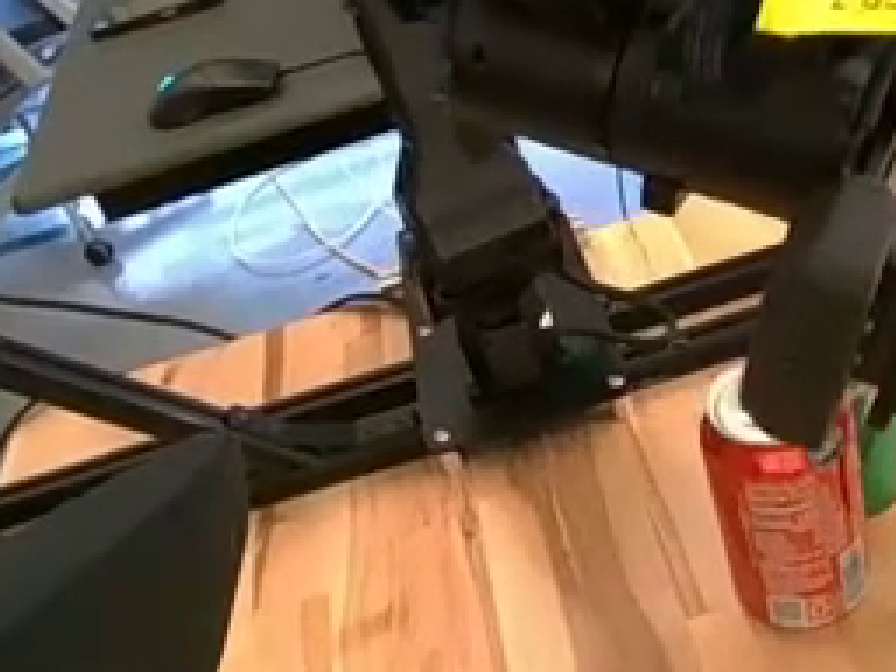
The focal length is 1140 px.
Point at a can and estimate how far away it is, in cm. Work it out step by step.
Pixel: (785, 484)
Opposite edges: (714, 504), (861, 489)
Apparent span = √((861 - 714)² + (504 - 489)²) = 148 px
Real span ≈ 6.2 cm
Depth = focal length × real span / apparent span = 1140 × 6.2 / 148 = 47.8 cm
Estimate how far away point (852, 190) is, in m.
0.235
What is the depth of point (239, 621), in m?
0.609
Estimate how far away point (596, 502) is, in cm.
62.2
